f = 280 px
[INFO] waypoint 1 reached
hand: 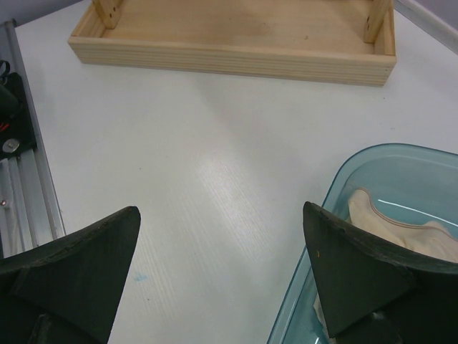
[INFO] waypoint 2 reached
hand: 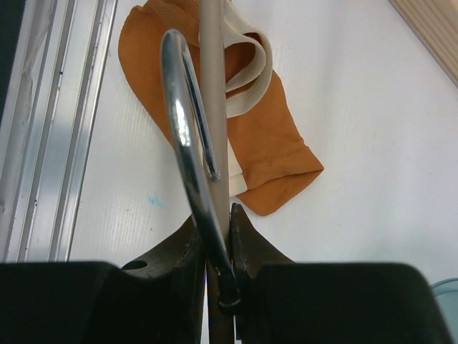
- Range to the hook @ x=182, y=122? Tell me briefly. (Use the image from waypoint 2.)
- Somewhere near 0.07 m.
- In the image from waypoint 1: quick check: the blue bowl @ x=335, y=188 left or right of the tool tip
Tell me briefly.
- Going by the photo, right.
